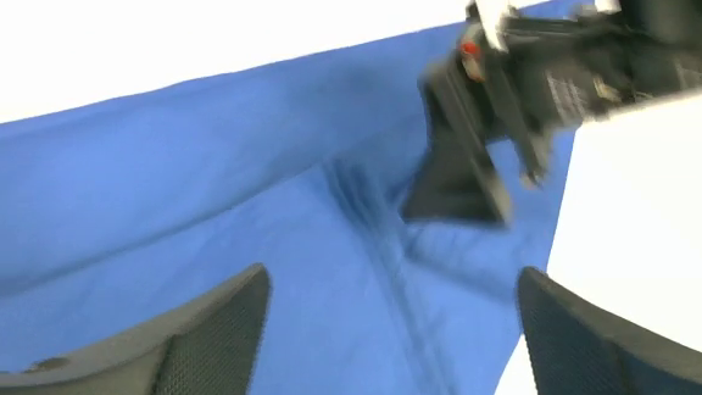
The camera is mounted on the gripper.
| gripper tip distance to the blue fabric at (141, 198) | 34.1 cm |
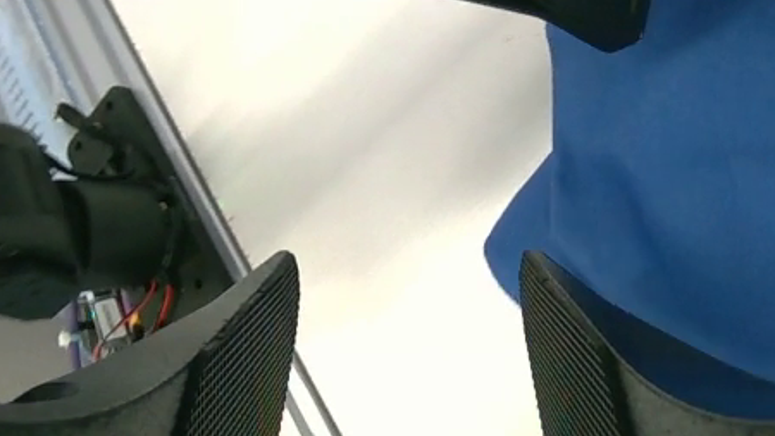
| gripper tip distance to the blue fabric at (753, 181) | 10.5 cm |
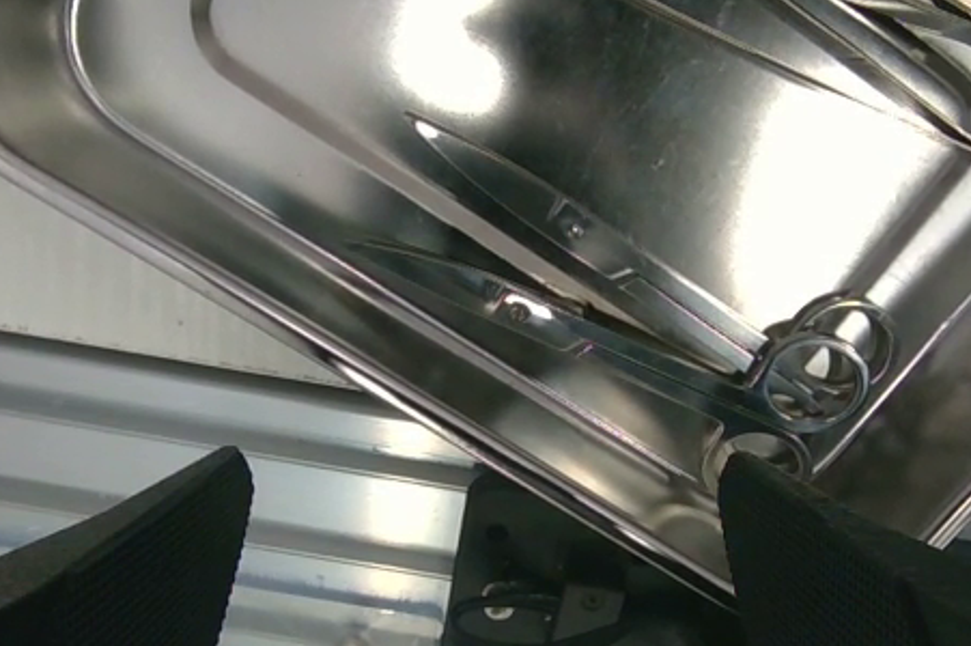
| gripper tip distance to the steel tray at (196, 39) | 12.5 cm |
